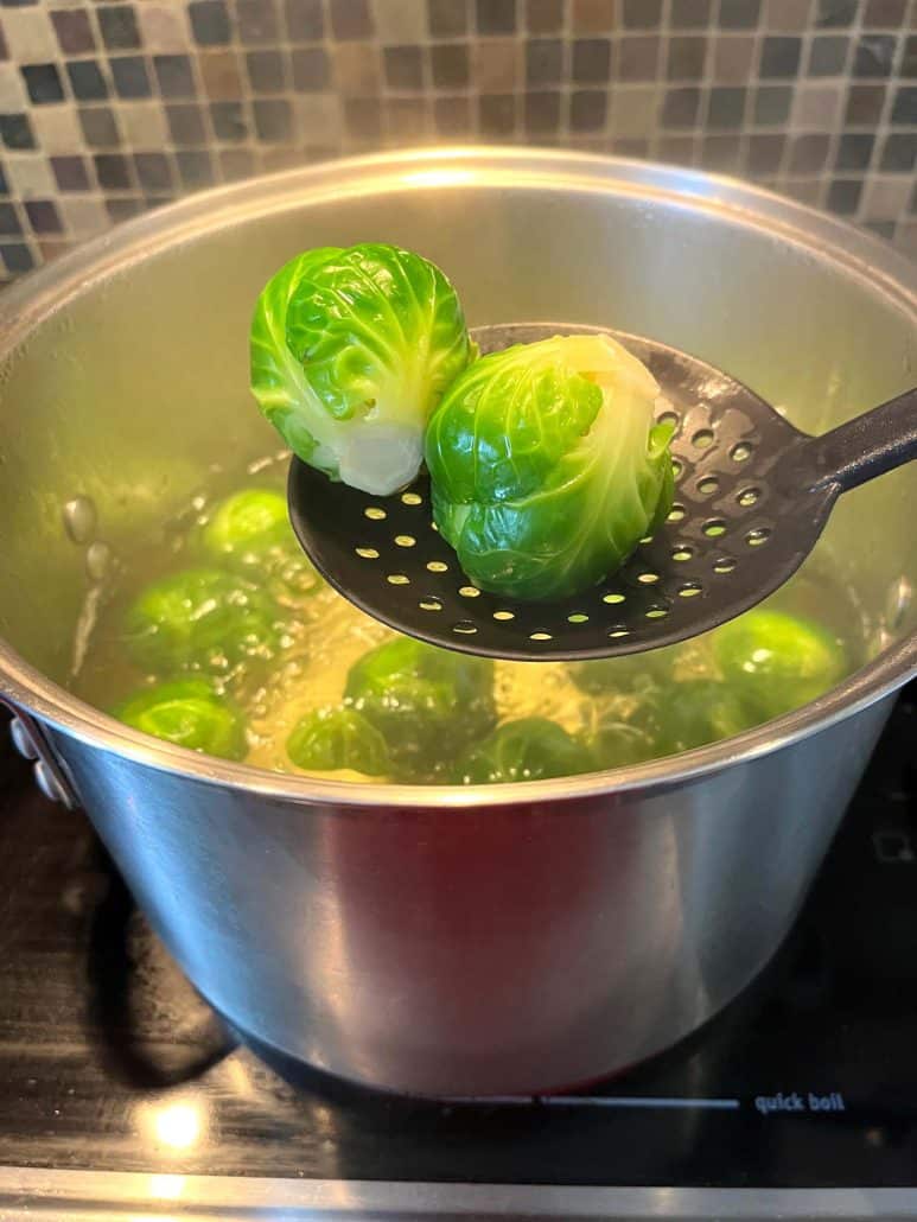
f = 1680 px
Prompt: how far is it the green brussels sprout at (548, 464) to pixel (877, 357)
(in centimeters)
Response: About 8.7 cm.

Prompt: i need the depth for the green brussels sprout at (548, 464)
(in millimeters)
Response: About 257 mm.

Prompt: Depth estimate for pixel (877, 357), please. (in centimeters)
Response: About 31.0 cm.

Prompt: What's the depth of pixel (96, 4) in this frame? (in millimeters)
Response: About 330 mm.

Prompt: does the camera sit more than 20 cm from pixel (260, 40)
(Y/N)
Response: Y.

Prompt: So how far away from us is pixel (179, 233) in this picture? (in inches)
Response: About 12.8 in.

